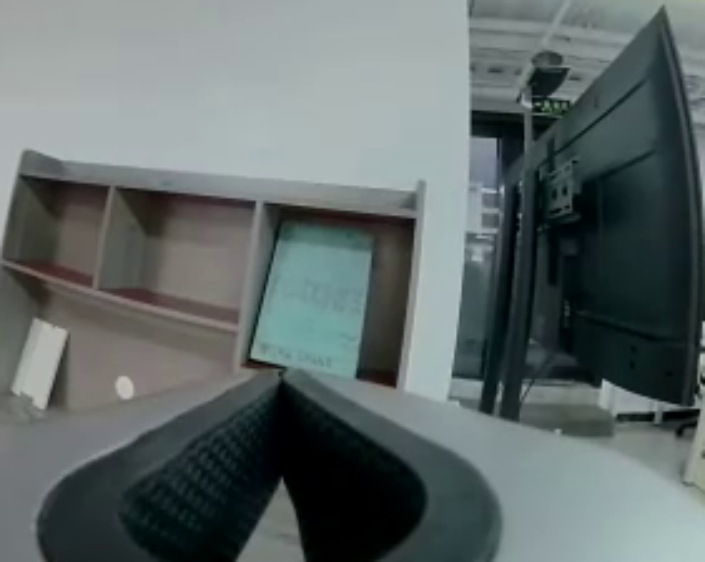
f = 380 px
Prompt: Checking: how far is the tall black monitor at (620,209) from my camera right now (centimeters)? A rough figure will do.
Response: 75

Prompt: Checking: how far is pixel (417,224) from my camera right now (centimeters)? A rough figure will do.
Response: 57

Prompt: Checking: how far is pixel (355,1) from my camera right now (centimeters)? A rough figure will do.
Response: 68

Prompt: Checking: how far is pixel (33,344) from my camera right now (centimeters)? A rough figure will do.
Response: 76

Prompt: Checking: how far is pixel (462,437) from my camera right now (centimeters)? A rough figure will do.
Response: 8

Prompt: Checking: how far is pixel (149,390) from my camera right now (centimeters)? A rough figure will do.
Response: 76

